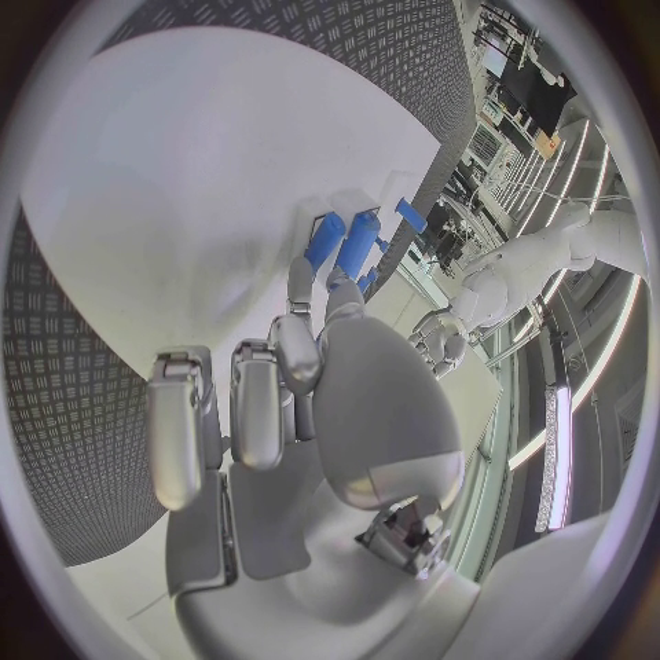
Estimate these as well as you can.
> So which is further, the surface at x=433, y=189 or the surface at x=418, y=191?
the surface at x=433, y=189
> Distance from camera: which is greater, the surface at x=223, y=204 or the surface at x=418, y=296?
the surface at x=418, y=296
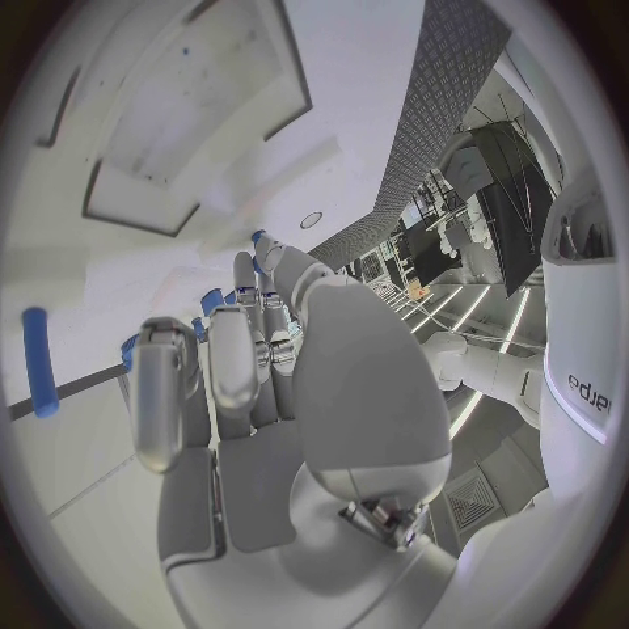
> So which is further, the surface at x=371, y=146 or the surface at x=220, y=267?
the surface at x=220, y=267
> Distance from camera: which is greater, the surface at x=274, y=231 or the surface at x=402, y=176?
the surface at x=402, y=176
